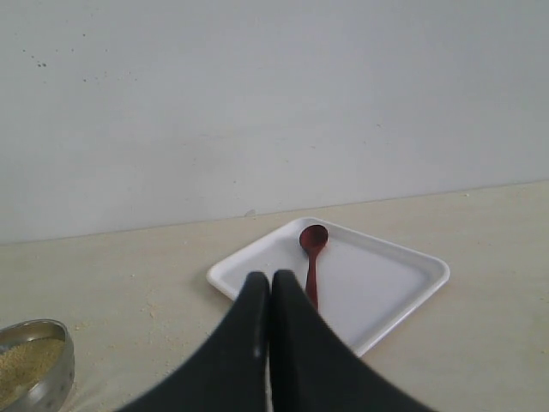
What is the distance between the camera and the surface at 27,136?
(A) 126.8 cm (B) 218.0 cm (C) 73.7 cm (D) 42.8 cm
C
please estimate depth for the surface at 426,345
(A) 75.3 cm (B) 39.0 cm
B
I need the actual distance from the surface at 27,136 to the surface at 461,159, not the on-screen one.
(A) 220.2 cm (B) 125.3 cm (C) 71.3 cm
C
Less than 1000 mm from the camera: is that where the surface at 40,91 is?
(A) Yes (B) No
A
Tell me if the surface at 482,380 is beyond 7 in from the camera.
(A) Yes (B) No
A
